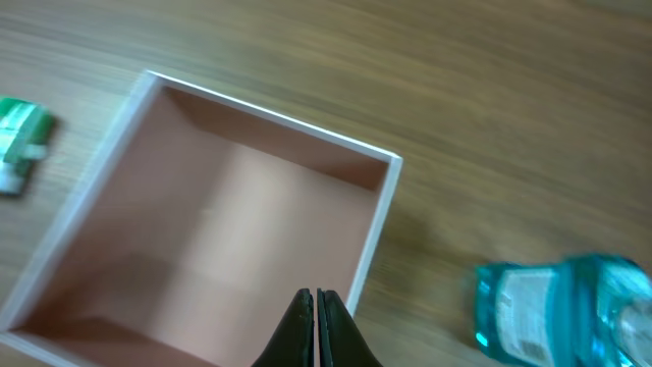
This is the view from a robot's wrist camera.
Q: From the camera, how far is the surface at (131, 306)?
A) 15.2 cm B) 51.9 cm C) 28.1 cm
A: C
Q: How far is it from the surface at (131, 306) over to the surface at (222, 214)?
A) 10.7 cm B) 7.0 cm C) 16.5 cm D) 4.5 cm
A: A
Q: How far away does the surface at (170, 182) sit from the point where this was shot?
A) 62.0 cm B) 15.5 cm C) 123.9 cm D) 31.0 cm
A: D
